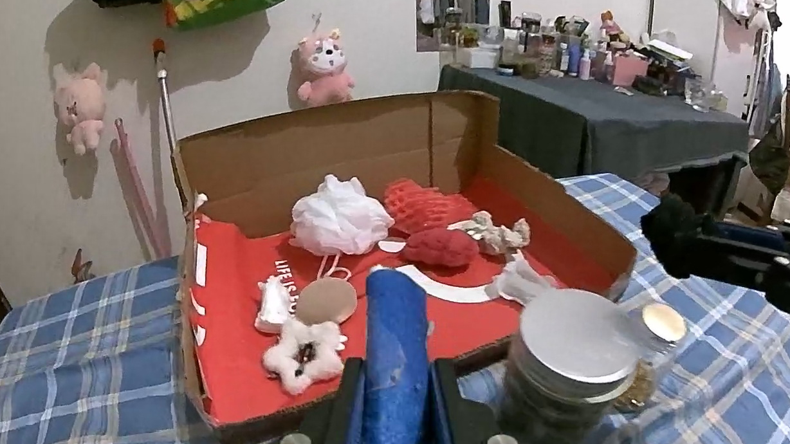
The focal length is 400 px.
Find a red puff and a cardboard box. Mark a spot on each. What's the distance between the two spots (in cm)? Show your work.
Red puff: pixel (437, 246), depth ≈ 37.0 cm
Cardboard box: pixel (251, 170), depth ≈ 38.9 cm
Gap across the image ≈ 20.9 cm
Depth gap = 38.9 − 37.0 = 1.9 cm
Straight-line distance = √(gap across the image² + depth gap²) = √(20.9² + 1.9²) = 21.0 cm
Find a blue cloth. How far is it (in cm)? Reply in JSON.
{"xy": [76, 408], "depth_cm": 24.2}
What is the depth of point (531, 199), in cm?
41.3
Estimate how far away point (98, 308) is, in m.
0.346
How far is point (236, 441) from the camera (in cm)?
22.2
